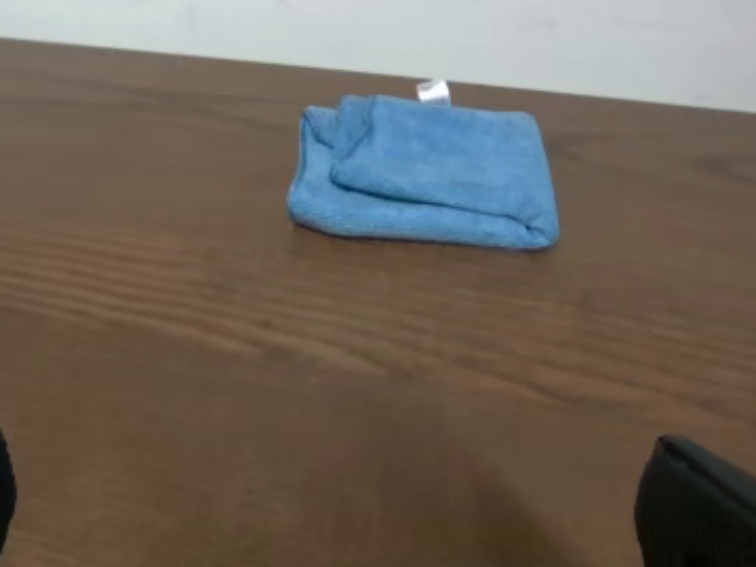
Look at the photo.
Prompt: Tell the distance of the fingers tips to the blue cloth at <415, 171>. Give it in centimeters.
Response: 33.4 centimetres

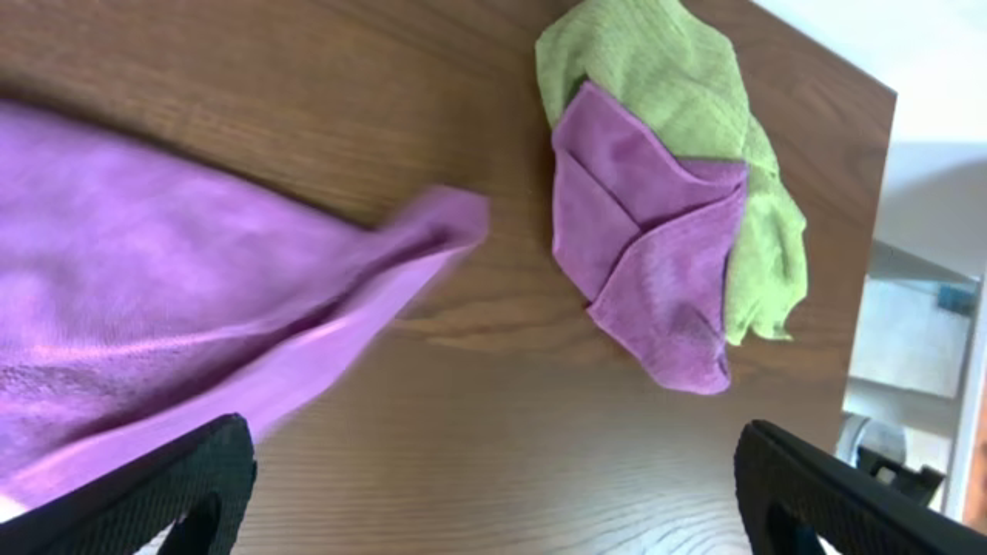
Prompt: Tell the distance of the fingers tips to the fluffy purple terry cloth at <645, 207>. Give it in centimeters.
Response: 32.8 centimetres

